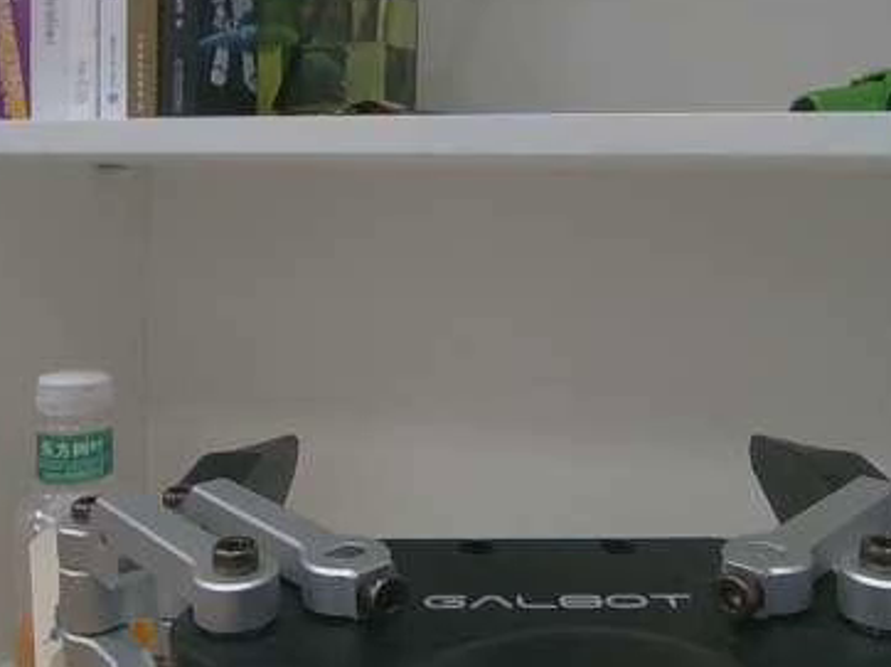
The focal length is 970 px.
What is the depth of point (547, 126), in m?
0.432
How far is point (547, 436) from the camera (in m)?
0.673
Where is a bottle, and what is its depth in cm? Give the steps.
Position in the image: (338, 35)
Edges: (257, 25), (417, 25)
Apparent size = 417 − 257 = 160 px
Physical size ≈ 9.8 cm
Distance from the camera = focal length × physical size ÷ apparent size = 970 × 9.8 ÷ 160 = 59.4 cm
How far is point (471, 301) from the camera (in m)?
0.684
